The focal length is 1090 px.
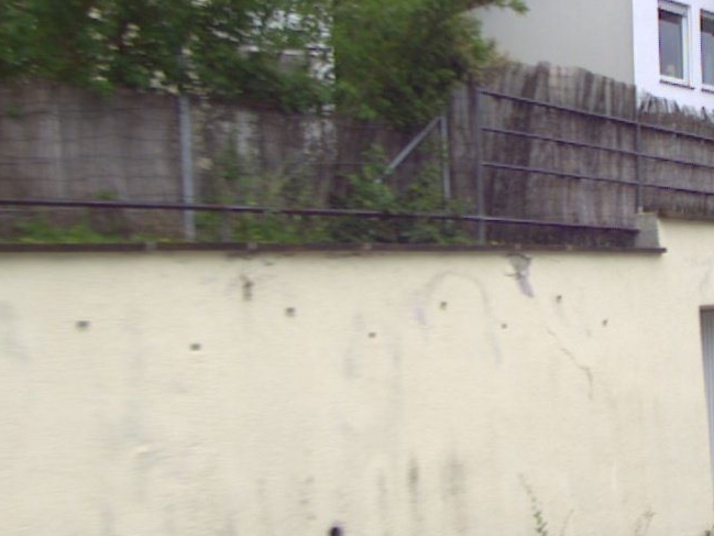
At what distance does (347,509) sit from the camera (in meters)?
6.07

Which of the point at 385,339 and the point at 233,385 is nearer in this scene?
the point at 233,385

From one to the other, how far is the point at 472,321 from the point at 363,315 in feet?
3.07

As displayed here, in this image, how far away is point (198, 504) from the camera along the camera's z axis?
5443mm

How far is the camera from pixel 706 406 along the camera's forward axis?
991 centimetres

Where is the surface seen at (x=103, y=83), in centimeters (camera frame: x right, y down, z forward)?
(-128, -90, 576)

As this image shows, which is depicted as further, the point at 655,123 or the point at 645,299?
the point at 655,123

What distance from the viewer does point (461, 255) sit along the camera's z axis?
6.88 meters

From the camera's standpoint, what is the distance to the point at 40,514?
496 centimetres

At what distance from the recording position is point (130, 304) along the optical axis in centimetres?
535

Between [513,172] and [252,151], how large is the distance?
86.9 inches

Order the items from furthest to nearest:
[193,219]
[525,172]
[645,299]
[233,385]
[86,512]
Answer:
[645,299] > [525,172] > [193,219] > [233,385] > [86,512]

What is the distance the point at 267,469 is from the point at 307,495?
0.30 metres

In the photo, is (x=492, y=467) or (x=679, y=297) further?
(x=679, y=297)

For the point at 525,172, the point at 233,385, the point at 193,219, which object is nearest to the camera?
the point at 233,385

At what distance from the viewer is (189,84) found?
6145 millimetres

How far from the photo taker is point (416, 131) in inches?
291

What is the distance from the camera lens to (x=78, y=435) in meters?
5.11

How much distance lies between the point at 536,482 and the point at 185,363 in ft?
9.22

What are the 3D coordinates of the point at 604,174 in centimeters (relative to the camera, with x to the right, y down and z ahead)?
(193, -69, 843)

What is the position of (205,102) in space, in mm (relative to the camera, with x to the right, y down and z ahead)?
(-845, -884, 6293)

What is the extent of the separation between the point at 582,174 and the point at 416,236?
6.16ft

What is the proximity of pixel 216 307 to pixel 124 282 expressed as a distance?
0.52 metres
